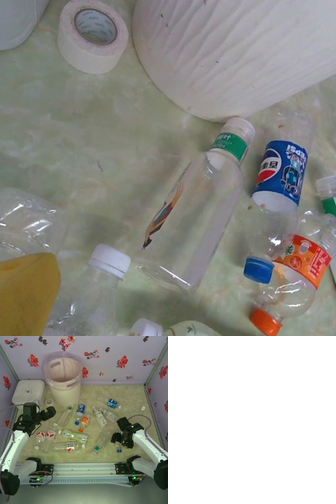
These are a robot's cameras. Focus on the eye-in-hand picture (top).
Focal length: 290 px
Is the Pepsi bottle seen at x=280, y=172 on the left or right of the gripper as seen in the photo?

Right, as far as I can tell.

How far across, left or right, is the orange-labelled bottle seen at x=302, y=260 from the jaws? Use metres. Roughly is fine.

Looks like 0.12 m to the right.

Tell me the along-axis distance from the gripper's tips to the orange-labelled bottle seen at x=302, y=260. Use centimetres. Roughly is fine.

16 cm along the approach axis.

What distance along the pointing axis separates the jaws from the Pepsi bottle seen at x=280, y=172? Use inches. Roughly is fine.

Roughly 9 in.

